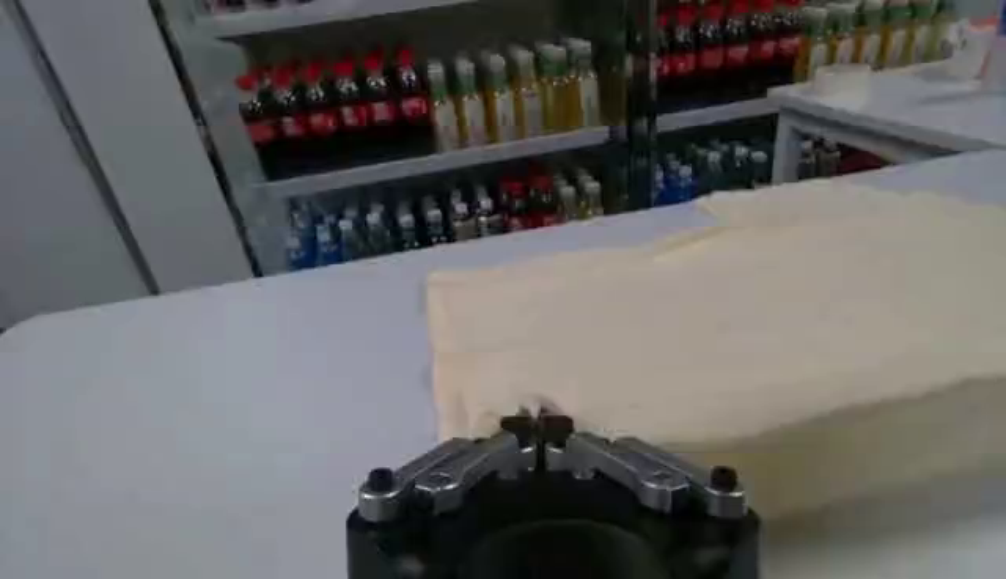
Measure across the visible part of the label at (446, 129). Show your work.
True size ~ 10.2 cm
Endpoints: (442, 104), (450, 148)
Size in the image = sqrt((450 - 442)**2 + (148 - 104)**2) = 45 px
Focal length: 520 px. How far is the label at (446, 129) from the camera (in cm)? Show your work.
Depth = focal length * true size / size in the image = 520 * 10.2 / 45 = 117.9 cm
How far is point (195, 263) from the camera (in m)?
1.870
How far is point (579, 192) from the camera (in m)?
1.424
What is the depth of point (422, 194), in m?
1.501
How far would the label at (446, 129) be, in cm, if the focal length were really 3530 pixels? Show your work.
Depth = focal length * true size / size in the image = 3530 * 10.2 / 45 = 800.1 cm
